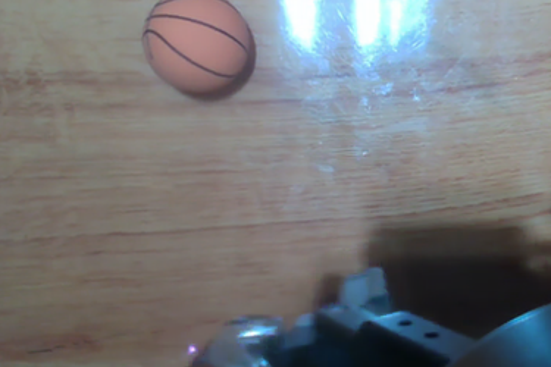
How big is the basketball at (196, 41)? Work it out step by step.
Real size ≈ 6.1 cm
Opposite edges: (158, 3), (236, 81)
Size in pixels = sqrt((236 - 158)^2 + (81 - 3)^2) = 110 px
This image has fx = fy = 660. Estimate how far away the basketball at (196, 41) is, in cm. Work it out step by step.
Depth = focal length * real size / size in pixels = 660 * 6.1 / 110 = 36.6 cm
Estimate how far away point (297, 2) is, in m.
0.424
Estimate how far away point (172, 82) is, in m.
0.388
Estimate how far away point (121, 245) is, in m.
0.434
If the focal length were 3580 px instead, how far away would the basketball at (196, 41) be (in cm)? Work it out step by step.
Depth = focal length * real size / size in pixels = 3580 * 6.1 / 110 = 198.5 cm
